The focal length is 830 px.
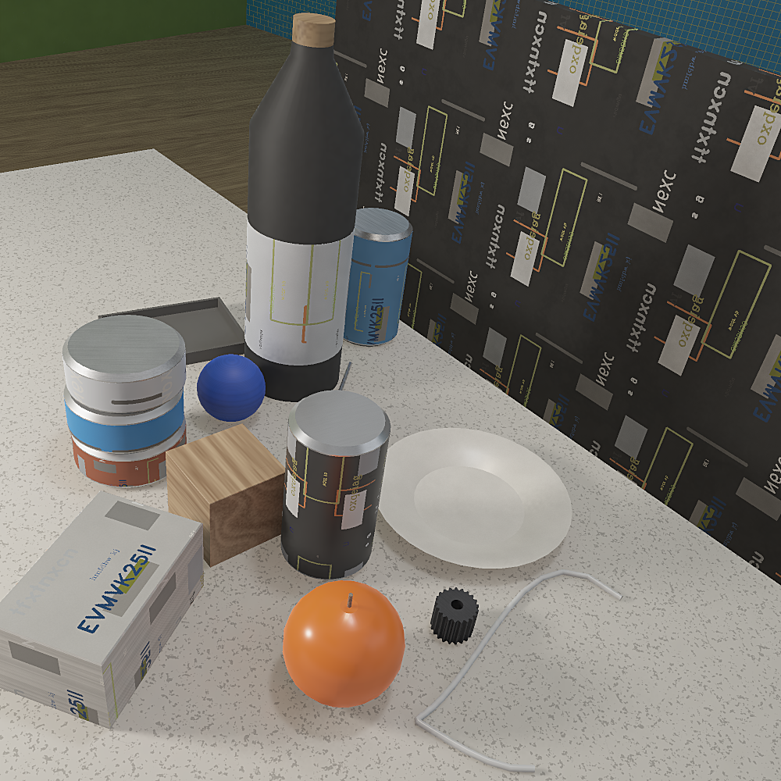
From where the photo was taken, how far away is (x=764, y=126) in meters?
0.841

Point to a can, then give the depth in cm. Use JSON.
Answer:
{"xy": [333, 483], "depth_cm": 52.1}

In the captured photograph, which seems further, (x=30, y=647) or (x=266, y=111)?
(x=266, y=111)

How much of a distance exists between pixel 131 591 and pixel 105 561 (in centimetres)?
2.9

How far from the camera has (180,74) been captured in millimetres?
3845

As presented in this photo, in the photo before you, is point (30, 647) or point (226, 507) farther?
point (226, 507)

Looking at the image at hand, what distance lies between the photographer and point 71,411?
59.2 cm

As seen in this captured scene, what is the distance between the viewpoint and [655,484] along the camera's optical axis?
1.091 metres

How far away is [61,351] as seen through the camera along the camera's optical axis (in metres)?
0.756

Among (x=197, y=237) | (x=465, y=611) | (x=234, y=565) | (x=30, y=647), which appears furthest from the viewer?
(x=197, y=237)

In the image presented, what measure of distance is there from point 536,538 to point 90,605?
0.318m

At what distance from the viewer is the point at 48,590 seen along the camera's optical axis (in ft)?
1.543

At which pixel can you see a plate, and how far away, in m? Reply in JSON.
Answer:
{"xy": [473, 498], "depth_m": 0.659}

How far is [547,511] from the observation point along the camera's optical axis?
64.6 centimetres

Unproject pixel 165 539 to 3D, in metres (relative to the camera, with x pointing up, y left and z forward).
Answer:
(-0.092, 0.139, 0.512)

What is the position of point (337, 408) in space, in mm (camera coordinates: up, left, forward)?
(-11, 35, 539)

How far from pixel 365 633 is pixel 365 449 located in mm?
110

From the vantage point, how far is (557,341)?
114.1cm

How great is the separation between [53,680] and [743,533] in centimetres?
83.0
